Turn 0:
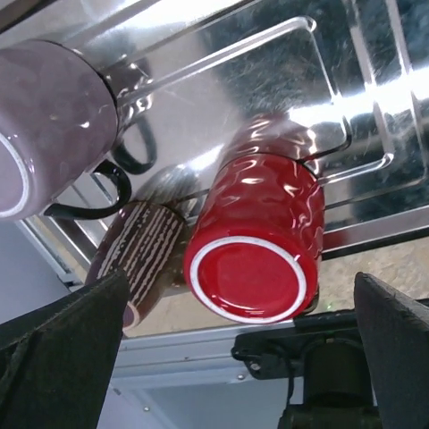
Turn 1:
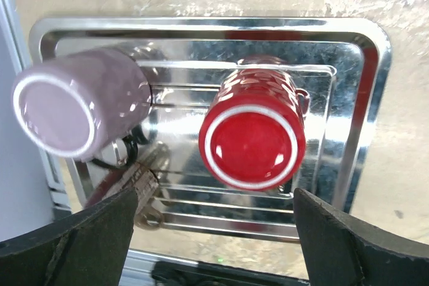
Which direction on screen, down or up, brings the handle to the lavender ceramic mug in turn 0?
up
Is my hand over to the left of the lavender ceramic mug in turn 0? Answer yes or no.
no
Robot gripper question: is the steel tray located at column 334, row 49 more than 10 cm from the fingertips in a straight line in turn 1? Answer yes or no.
yes
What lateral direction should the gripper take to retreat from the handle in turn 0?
right
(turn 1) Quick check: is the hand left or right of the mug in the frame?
left
